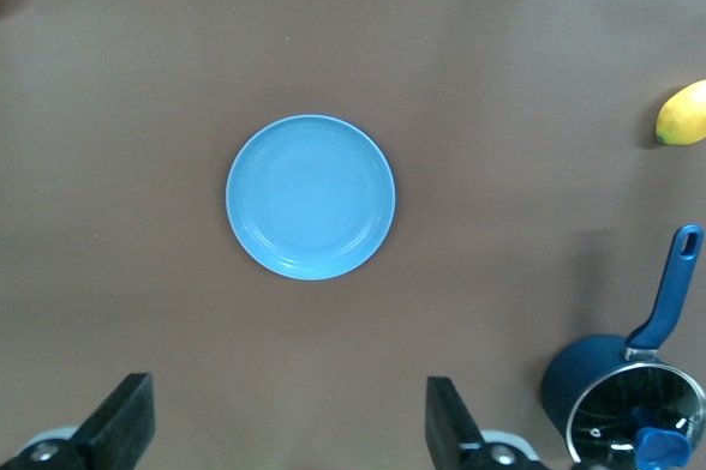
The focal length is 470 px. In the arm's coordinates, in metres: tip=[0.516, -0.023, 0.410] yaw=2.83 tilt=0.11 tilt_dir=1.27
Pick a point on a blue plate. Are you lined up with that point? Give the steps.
Blue plate: pixel (311, 198)
Where the gripper would land: (312, 193)
Offset right in the image: about 0.000 m
Offset up in the image: about -0.006 m
Image right, in the arm's axes = (cos(yaw), sin(yaw)) = (cos(2.83), sin(2.83)) = (-0.952, 0.307)
Image up, in the arm's axes = (-sin(yaw), cos(yaw)) = (-0.307, -0.952)
Move = offset right * image right + offset up * image up = 0.000 * (-0.952, 0.307) + (-0.006) * (-0.307, -0.952) = (0.002, 0.006) m
Target = tip + move = (0.516, -0.023) + (0.002, 0.006) = (0.518, -0.017) m
Length of the move = sqrt(0.002^2 + 0.006^2) = 0.006 m
Lined up (within 0.02 m)? 0.006 < 0.02, so yes
